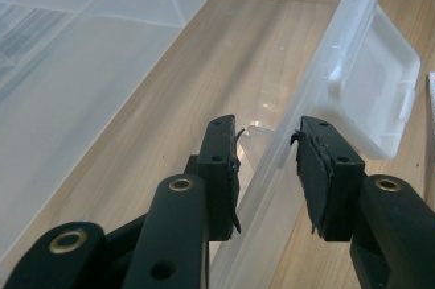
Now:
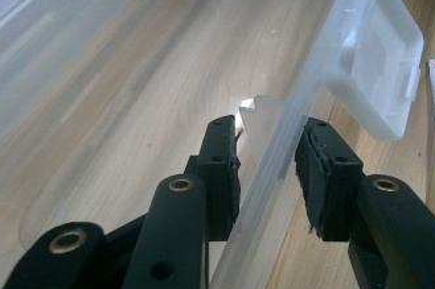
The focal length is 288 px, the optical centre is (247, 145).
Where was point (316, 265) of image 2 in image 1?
[317, 269]
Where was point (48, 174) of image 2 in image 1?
[75, 183]
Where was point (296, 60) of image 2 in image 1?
[302, 74]
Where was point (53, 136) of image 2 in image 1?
[79, 148]
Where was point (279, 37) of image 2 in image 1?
[286, 53]
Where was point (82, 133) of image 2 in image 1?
[105, 146]
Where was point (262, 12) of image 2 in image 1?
[270, 29]
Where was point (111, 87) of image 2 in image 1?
[131, 102]
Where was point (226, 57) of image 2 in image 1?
[236, 72]
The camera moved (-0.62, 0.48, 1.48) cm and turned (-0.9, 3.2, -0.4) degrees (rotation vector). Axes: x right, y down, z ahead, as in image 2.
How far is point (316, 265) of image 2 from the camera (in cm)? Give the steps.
Match in image 1: (317, 269)
Lens distortion: small
Corrected for the turn = (317, 269) rotated by (0.9, -3.2, 0.4) degrees = (299, 263)
Disparity in x = 299 - 316 = -17 px
Pixels from centre = 299 - 247 = 52 px
Depth = (focal length × move right - pixels from centre × move ahead) / disparity = (288 × (-0.62) - 52 × 1.48) / (-17) = (-178.56 - 76.96) / (-17) = -255.52 / (-17) = 15.0 cm
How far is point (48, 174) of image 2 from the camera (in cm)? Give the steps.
Match in image 1: (75, 183)
Lens distortion: small
Corrected for the turn = (75, 183) rotated by (0.9, -3.2, 0.4) degrees = (53, 178)
Disparity in x = 53 - 48 = 5 px, too small to triangulate
Depth ≈ 21.3 cm
